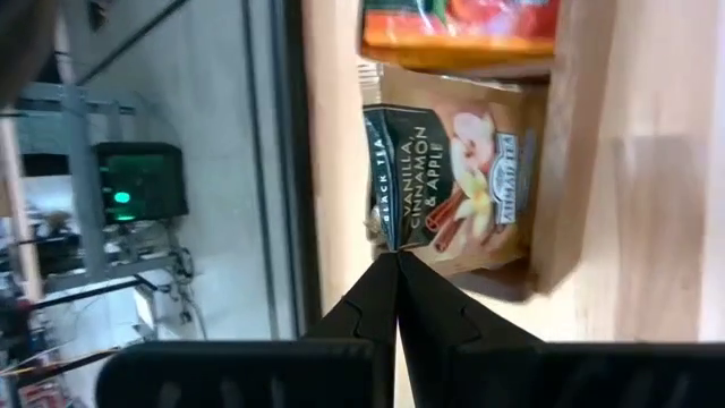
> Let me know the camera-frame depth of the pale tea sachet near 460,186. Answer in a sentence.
The depth is 12.5 cm.
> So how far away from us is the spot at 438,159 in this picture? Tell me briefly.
Somewhere near 11.9 cm.
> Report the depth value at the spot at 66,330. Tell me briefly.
Somewhere near 281.0 cm.
